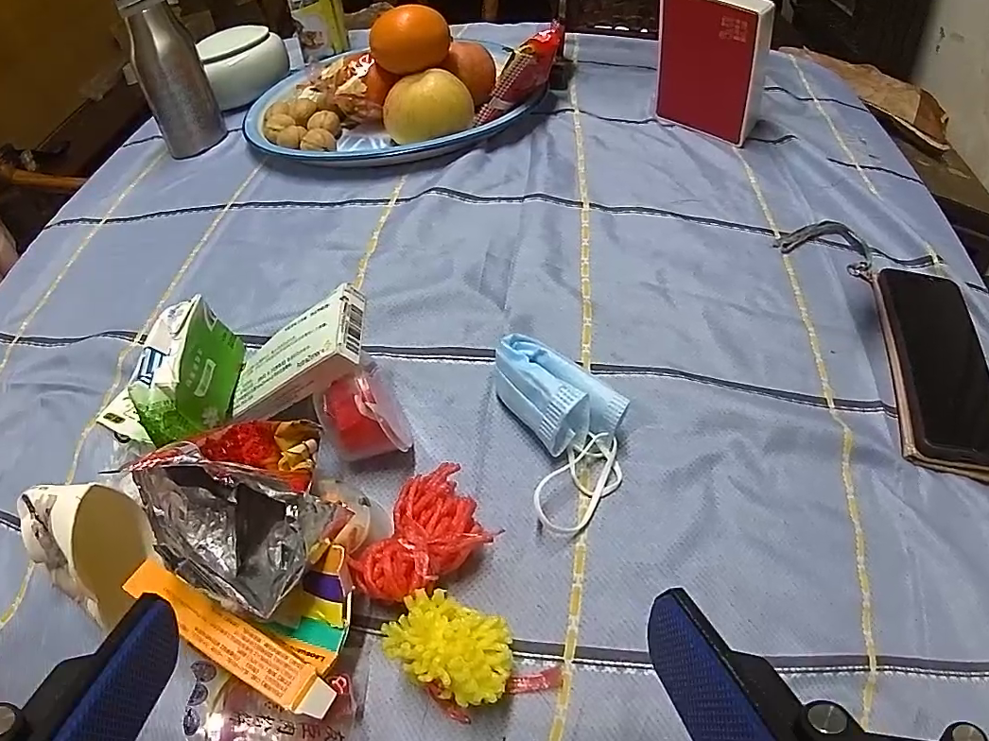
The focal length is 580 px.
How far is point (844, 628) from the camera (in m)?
0.214
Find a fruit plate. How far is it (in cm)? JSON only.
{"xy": [348, 154], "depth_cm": 44.6}
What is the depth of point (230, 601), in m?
0.219
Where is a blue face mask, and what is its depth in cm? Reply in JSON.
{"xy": [537, 385], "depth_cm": 27.9}
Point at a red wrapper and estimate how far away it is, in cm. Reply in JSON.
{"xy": [527, 74], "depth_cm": 43.8}
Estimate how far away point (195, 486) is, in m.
0.203
